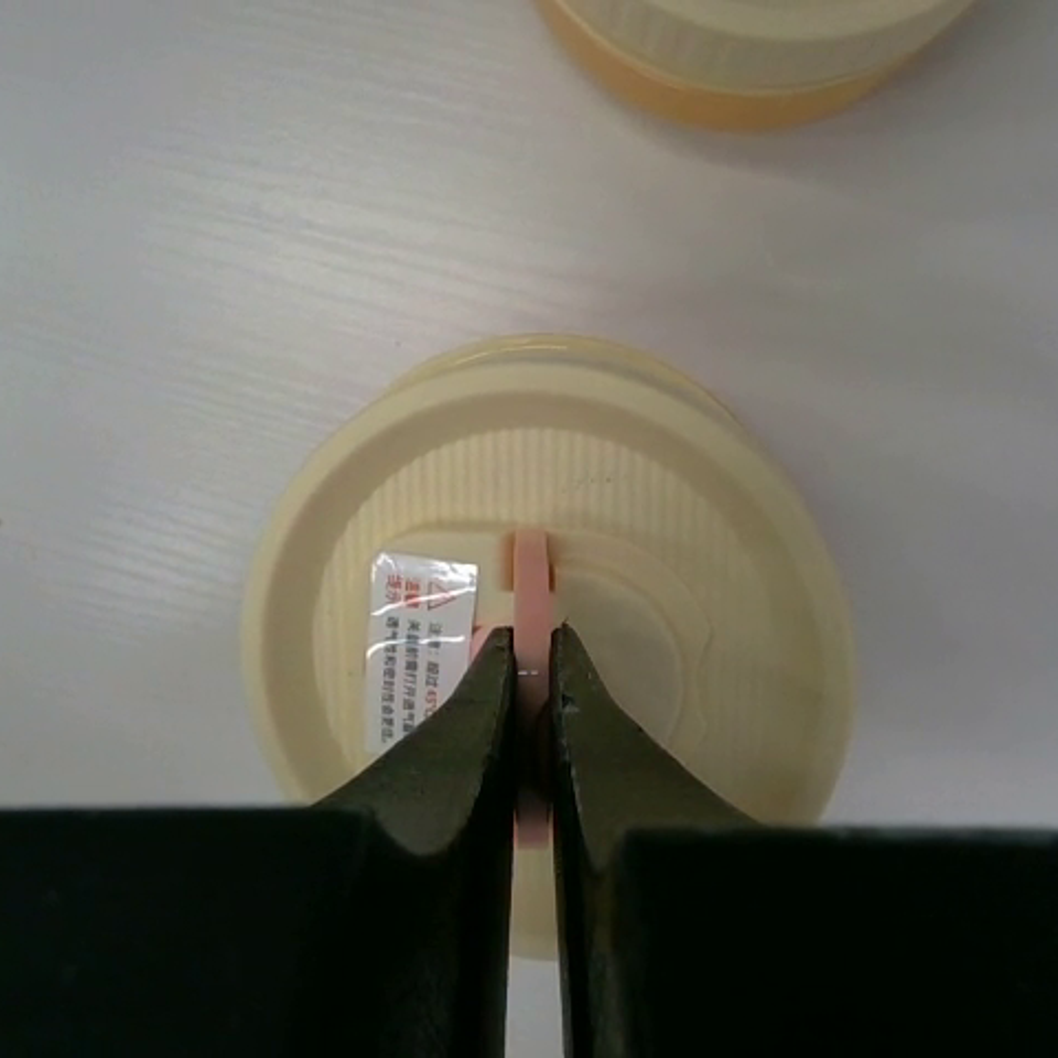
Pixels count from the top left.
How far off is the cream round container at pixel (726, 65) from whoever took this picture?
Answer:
163 mm
